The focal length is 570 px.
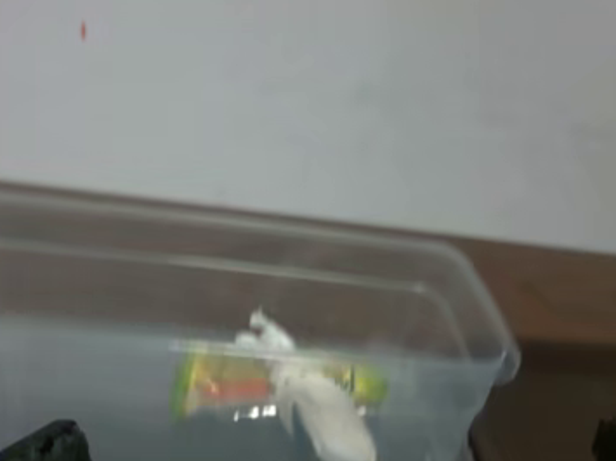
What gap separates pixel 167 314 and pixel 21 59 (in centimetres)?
33.5

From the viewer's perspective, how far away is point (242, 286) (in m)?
0.38

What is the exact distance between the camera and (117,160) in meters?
0.60

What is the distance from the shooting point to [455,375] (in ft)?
0.84

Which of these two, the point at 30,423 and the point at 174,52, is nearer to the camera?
the point at 30,423

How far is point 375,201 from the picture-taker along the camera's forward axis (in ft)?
2.04

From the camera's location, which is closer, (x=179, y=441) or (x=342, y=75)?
(x=179, y=441)

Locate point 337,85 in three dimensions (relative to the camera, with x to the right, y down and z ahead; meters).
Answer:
(0.030, -0.145, 0.570)

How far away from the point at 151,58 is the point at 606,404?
0.50 m

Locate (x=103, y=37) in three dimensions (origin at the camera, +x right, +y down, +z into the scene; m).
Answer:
(-0.194, -0.184, 0.551)

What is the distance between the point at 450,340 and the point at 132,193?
1.332 feet

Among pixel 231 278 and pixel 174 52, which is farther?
pixel 174 52

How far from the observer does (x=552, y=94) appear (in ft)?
1.89

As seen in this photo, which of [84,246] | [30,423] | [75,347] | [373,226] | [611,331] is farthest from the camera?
[373,226]

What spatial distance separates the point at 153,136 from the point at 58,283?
0.26 metres

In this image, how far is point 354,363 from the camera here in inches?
9.89

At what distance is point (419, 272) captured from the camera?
37.0cm

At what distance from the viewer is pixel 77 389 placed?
0.835ft

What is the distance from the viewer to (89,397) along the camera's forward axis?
0.844ft

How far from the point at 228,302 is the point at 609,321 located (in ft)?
1.19

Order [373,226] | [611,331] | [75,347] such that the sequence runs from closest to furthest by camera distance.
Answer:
[75,347] → [611,331] → [373,226]

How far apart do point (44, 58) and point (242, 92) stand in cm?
19.0

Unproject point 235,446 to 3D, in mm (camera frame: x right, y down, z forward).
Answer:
(-36, 107, 277)
